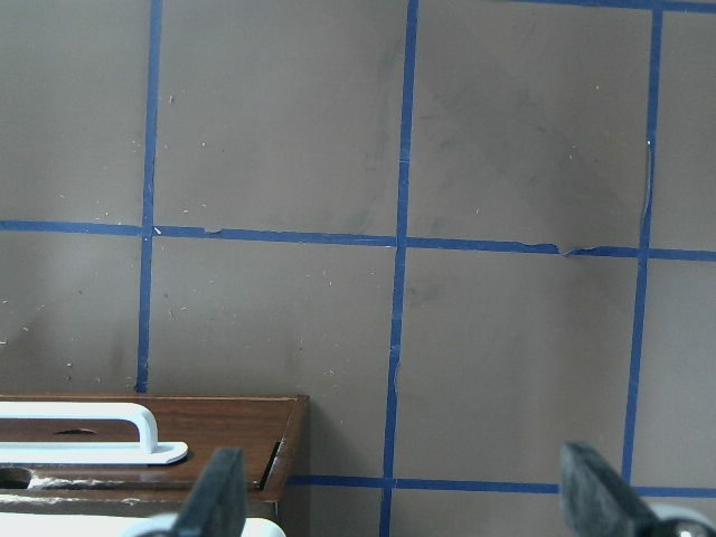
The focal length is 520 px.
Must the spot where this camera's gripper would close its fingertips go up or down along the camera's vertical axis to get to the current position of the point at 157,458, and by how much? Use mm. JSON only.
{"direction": "down", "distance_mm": 79}

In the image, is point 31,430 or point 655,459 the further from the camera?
point 655,459

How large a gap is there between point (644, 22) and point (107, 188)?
546 mm

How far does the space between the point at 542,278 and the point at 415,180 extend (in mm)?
156

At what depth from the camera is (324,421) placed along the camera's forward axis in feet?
1.675

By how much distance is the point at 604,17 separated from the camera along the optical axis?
50.5 centimetres

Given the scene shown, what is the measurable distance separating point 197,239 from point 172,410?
0.160 m

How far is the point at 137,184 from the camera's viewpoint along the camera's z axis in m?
0.501

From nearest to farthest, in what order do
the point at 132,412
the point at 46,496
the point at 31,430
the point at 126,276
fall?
the point at 46,496, the point at 132,412, the point at 31,430, the point at 126,276

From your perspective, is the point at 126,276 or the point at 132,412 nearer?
the point at 132,412

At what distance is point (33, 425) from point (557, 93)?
55.9 centimetres

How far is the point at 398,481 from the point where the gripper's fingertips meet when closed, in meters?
0.385

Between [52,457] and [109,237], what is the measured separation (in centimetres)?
21.1

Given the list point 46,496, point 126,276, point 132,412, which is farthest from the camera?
point 126,276

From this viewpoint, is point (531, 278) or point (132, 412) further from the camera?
point (531, 278)

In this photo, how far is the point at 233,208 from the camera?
0.503 meters

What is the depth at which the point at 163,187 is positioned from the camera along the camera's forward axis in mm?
501

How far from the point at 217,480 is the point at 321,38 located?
0.464 m

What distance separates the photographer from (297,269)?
506mm

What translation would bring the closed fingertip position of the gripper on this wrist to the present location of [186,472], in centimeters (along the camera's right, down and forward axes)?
(-13.3, 8.5, 20.3)

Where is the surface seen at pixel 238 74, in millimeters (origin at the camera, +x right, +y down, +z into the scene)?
(-117, -187, 500)

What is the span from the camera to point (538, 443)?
0.515 metres

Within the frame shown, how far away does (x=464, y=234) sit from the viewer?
1.667 ft

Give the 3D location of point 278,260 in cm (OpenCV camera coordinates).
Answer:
(-8.0, -0.8, 50.6)

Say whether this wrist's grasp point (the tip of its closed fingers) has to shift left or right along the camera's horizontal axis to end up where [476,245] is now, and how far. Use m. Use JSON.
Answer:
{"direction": "right", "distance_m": 0.101}

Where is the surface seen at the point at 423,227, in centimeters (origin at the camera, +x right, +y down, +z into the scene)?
(6.1, -4.0, 50.7)

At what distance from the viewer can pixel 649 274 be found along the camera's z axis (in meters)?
0.512
